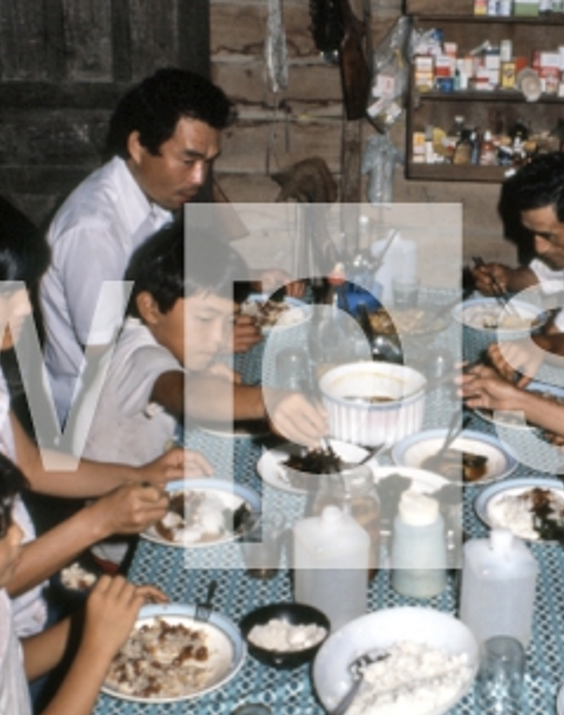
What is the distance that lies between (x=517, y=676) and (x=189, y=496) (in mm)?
1172

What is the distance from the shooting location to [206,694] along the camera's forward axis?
2271 mm

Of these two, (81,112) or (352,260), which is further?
(81,112)

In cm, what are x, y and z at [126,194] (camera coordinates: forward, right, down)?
(438, -63, -67)

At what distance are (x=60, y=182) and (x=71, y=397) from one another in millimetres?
2012

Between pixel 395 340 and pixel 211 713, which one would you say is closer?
pixel 211 713

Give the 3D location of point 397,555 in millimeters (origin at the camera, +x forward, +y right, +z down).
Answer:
(2567, 287, 491)

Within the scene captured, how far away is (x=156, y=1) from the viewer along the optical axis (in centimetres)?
569

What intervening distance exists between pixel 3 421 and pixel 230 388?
722 millimetres

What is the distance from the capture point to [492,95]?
5.56 metres

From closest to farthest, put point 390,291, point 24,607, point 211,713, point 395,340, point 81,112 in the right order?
point 211,713, point 24,607, point 395,340, point 390,291, point 81,112

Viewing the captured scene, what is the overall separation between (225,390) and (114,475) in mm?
449

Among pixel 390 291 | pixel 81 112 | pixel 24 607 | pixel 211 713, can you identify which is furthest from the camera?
pixel 81 112

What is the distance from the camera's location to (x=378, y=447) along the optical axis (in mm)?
3281

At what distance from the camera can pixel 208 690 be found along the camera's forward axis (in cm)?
226

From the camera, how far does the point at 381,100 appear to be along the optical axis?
578 cm

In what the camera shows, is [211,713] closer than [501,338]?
Yes

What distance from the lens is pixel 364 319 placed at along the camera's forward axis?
4071mm

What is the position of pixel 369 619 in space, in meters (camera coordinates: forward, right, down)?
(2.33, 0.20, 0.59)

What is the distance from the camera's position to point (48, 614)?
3.50 m

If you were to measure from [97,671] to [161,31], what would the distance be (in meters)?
4.35

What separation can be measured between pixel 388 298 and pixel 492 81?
1686 millimetres

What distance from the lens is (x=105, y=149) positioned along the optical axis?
19.5 feet
